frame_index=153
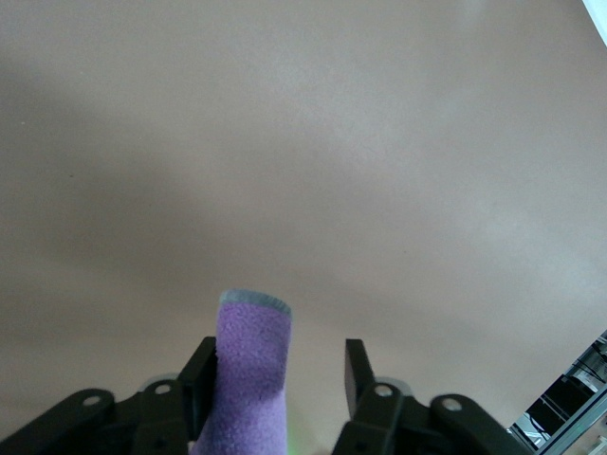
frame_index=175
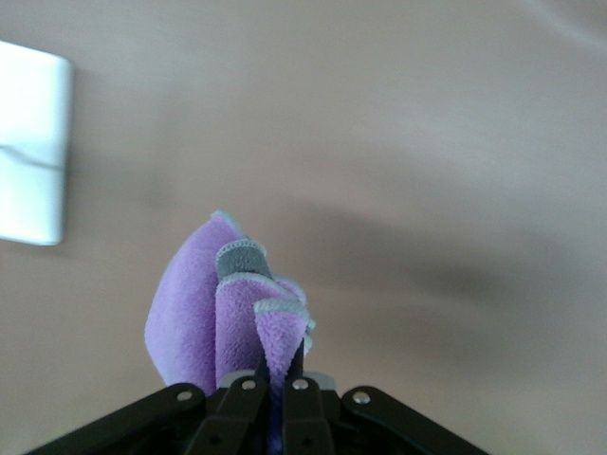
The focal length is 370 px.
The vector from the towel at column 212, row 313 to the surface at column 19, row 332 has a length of 525 mm.
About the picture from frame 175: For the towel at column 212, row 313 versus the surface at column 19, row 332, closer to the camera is the towel at column 212, row 313.
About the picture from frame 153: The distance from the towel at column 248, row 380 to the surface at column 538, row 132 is 648 mm.
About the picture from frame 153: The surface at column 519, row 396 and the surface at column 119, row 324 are 1104 mm apart.
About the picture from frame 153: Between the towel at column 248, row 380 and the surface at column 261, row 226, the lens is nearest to the towel at column 248, row 380.
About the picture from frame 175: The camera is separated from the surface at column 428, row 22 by 457 mm.
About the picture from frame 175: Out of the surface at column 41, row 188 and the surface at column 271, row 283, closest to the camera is the surface at column 271, row 283.
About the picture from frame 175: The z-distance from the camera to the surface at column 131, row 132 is 463 mm.
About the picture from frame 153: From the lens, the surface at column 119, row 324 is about 481 mm away.
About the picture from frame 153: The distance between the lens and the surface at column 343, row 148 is 480 mm.
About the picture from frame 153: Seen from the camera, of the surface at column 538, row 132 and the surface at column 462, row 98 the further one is the surface at column 538, row 132.
